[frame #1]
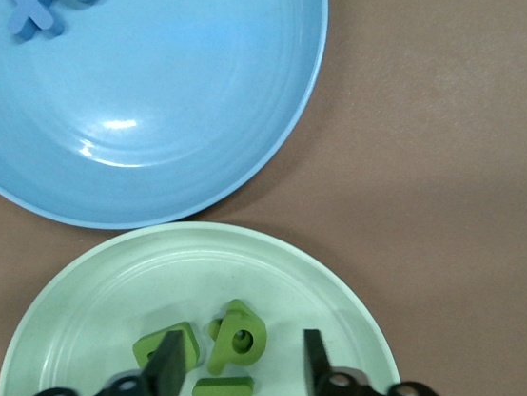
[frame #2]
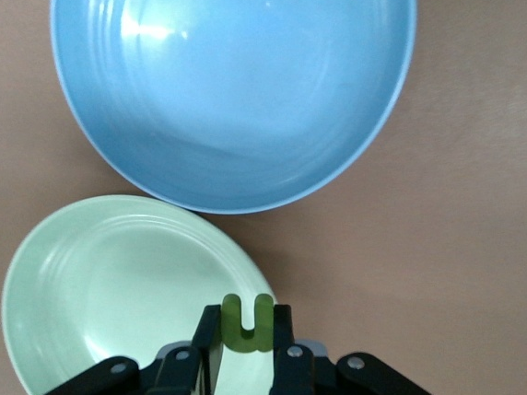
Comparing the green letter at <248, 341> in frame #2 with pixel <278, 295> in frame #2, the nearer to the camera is the green letter at <248, 341> in frame #2.
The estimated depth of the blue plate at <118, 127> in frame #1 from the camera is 0.20 meters.
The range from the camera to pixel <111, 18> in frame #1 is 0.20 meters.
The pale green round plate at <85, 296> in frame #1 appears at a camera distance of 0.19 meters.
